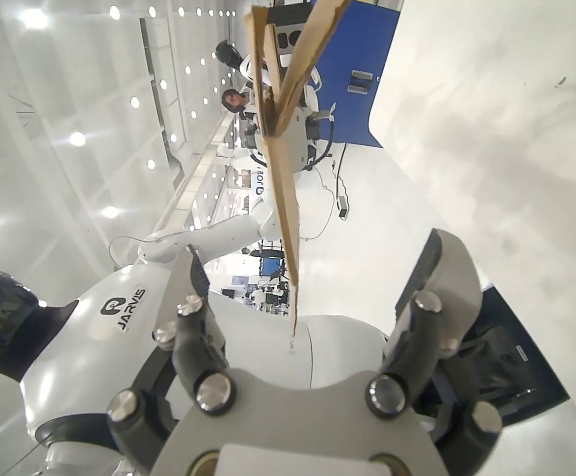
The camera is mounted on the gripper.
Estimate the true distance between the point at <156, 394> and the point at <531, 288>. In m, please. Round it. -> 0.33
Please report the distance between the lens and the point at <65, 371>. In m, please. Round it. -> 0.31
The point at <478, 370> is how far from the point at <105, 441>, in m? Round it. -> 0.86
